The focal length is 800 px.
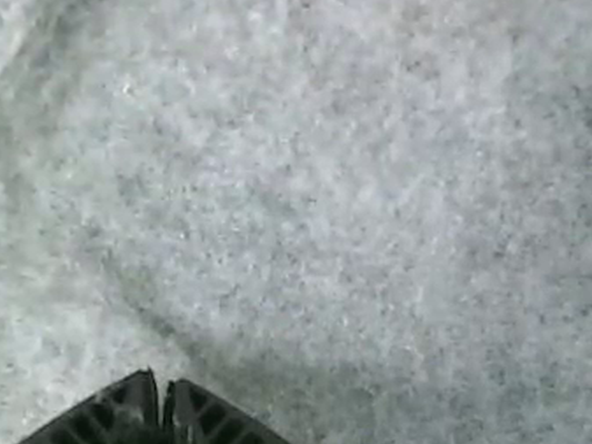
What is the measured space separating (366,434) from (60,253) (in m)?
0.063

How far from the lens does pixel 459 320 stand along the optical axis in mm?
147

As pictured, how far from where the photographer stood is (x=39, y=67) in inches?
5.55

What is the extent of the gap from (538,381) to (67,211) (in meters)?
0.089

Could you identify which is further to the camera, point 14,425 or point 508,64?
point 508,64

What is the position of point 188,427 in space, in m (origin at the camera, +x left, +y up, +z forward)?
(0.015, -0.029, 0.110)

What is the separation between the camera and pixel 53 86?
14.1cm

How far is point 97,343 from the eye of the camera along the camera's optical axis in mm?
136

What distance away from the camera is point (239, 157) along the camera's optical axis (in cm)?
14.5

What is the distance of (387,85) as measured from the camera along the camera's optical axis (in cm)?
15.0

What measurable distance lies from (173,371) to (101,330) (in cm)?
1.5

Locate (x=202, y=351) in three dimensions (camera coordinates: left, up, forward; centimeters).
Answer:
(1.6, -2.3, 13.9)

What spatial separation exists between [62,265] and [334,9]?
0.224ft

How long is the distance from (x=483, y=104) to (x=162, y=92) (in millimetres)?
58

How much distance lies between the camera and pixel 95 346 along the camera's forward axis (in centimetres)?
13.6

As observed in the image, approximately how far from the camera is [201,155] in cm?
14.4

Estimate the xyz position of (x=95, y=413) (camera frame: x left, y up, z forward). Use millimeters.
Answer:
(29, -28, 112)

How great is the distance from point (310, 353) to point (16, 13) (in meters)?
0.081

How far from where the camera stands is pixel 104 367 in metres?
0.136
